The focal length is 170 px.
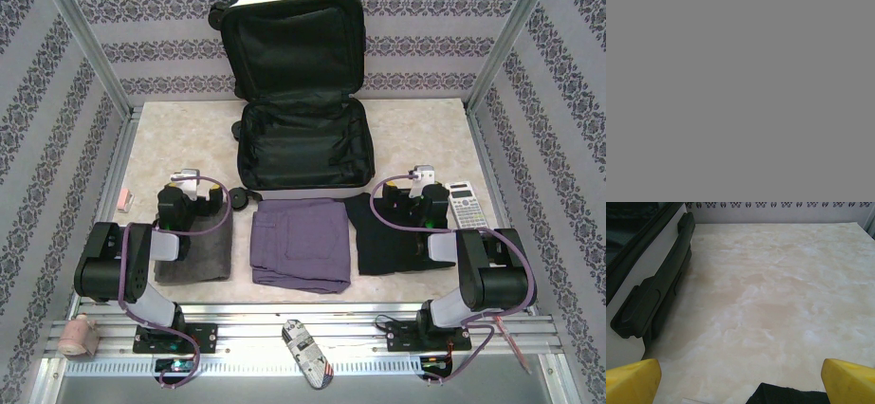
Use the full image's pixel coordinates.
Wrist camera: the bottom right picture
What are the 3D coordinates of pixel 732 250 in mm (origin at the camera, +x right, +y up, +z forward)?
(-16, 109, 329)

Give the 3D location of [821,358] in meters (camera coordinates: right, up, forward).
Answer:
(0.086, -0.058, 0.176)

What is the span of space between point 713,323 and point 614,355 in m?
0.107

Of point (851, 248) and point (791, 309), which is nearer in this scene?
point (791, 309)

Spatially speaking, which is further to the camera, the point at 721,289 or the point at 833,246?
the point at 833,246

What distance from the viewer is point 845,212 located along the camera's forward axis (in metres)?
0.391

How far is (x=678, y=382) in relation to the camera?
0.164 meters

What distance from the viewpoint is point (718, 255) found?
317 mm

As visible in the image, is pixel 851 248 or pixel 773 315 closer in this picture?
pixel 773 315

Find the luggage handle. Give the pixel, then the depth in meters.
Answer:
[657,295], 0.155 meters

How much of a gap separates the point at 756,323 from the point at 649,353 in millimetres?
129

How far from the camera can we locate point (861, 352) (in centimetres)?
17.9

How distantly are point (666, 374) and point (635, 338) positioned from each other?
0.051 meters

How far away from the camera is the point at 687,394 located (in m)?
0.156

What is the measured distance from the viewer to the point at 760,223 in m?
0.409

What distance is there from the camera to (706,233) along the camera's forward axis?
0.382 meters

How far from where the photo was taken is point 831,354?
0.178 m

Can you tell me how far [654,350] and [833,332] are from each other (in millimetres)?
211
